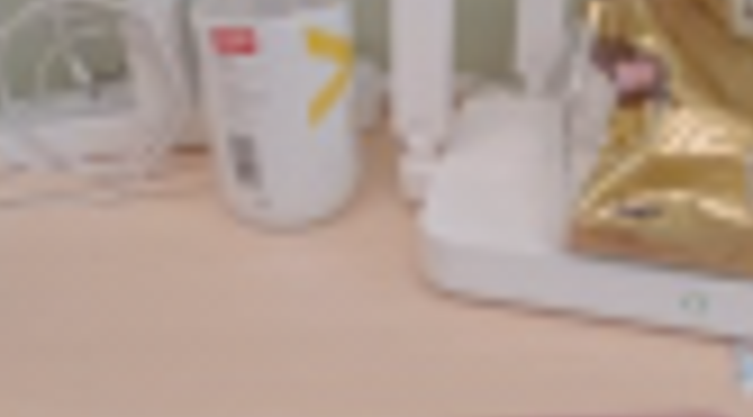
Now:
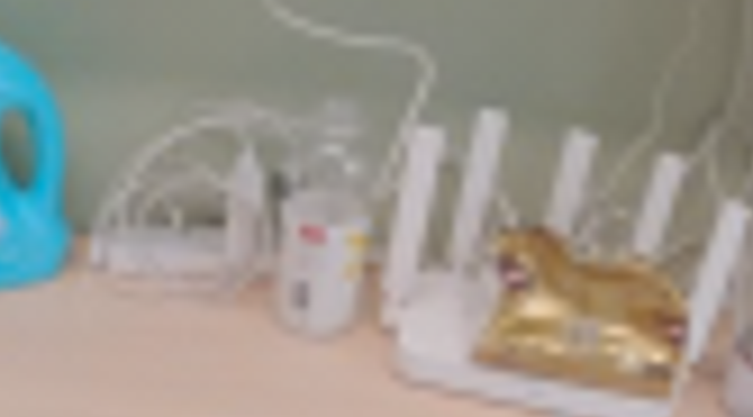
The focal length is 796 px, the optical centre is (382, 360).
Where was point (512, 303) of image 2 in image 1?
[636, 131]
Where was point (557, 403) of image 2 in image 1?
[740, 320]
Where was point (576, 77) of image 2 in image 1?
out of view
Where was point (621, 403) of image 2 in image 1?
out of view
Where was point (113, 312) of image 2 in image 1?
out of view
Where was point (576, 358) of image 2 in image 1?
out of view
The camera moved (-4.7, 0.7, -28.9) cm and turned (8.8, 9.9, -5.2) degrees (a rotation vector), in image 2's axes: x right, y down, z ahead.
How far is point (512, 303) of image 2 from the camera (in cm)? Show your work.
In image 1: (636, 131)
Lens distortion: too large to triangulate
Depth by eye ≈ 57.3 cm
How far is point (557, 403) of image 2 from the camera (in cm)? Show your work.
In image 1: (740, 320)
Lens distortion: too large to triangulate
Depth by eye ≈ 59.2 cm
